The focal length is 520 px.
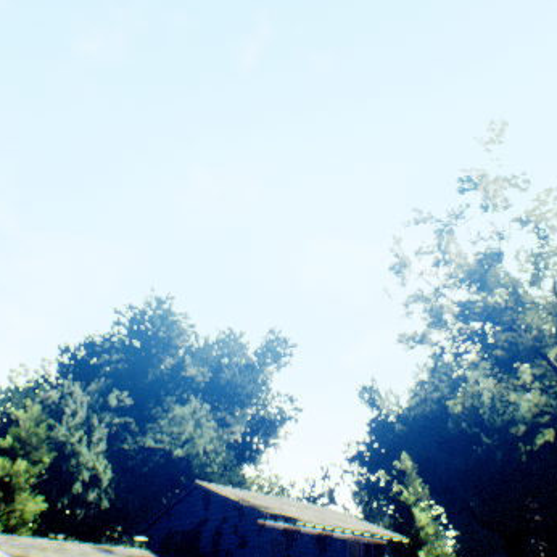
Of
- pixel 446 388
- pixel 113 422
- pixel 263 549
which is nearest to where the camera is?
pixel 263 549

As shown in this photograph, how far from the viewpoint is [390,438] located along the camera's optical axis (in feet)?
262

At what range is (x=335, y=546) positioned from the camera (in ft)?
101

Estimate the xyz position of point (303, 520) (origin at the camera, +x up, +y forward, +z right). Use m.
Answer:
(-11.94, 28.11, 1.39)

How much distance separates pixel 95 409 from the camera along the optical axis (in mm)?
46597

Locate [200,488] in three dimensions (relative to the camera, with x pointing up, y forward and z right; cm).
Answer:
(-1188, 3238, -438)

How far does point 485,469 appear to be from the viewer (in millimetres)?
66551

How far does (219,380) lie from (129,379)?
7.96 meters

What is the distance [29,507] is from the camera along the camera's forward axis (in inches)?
1425

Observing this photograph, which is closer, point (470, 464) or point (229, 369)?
point (229, 369)

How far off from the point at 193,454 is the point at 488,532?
189 feet

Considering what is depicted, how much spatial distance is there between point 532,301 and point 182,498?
22.9 m

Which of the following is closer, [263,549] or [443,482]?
[263,549]

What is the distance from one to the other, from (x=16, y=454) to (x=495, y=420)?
56116 millimetres

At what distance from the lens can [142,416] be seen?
48.3 m

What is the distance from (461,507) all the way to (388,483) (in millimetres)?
10122

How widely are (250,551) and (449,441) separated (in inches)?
1965

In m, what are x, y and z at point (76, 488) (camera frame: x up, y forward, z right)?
(-14.57, 40.25, -14.23)

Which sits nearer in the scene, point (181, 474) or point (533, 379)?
point (533, 379)

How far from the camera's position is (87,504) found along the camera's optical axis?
41.4 m

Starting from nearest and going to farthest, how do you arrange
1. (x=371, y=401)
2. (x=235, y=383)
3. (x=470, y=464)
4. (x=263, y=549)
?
(x=263, y=549), (x=235, y=383), (x=470, y=464), (x=371, y=401)

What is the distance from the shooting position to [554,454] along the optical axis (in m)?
66.5

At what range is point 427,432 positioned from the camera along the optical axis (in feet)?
242
